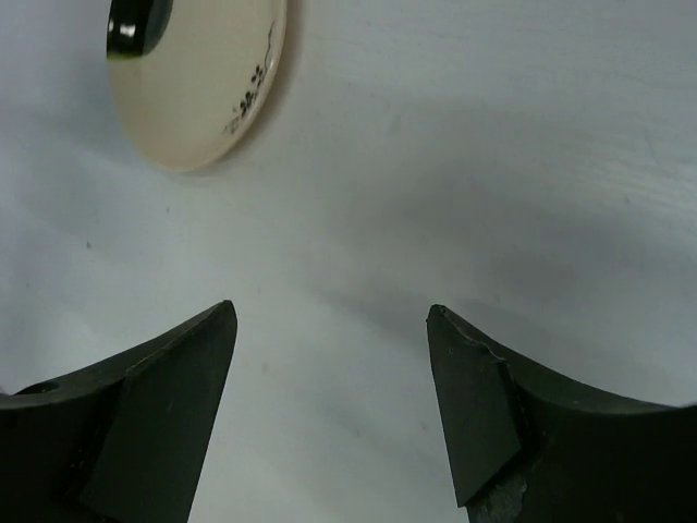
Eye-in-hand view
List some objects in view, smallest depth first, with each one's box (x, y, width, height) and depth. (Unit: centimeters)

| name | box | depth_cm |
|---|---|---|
| beige plate | [108, 0, 178, 171] | 26.6 |
| dark green object | [107, 0, 66, 59] | 28.1 |

